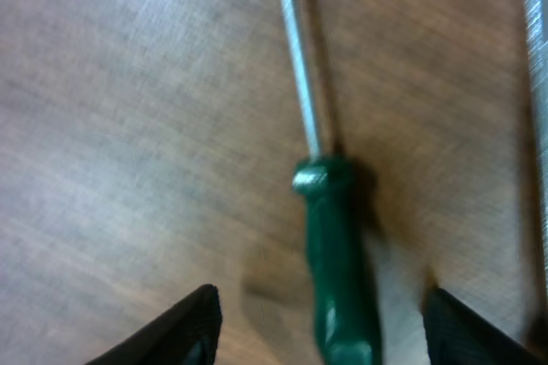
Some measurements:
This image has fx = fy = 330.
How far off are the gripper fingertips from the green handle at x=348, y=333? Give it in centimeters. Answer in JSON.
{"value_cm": 1}

